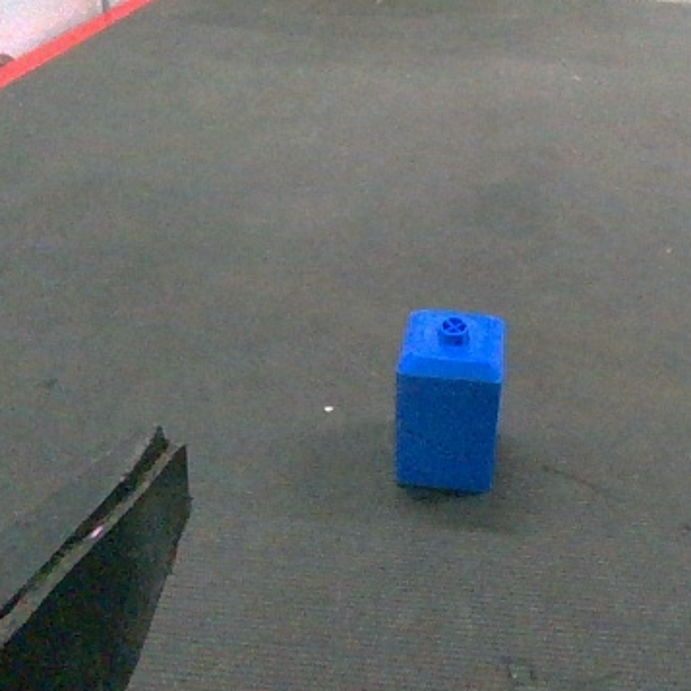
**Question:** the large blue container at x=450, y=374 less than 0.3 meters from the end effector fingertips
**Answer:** Yes

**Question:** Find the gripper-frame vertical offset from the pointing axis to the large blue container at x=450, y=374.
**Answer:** Down by 0.137 meters

